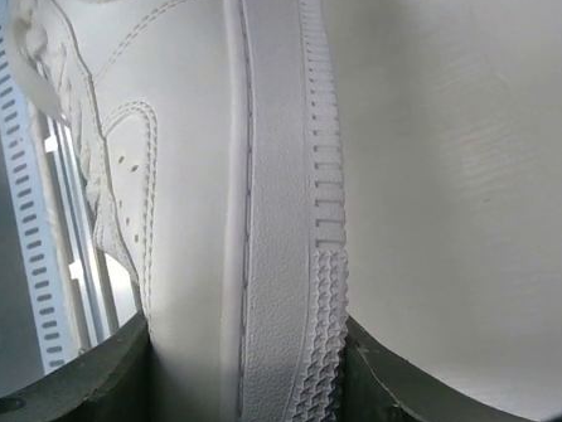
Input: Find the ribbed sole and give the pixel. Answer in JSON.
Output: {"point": [326, 309]}
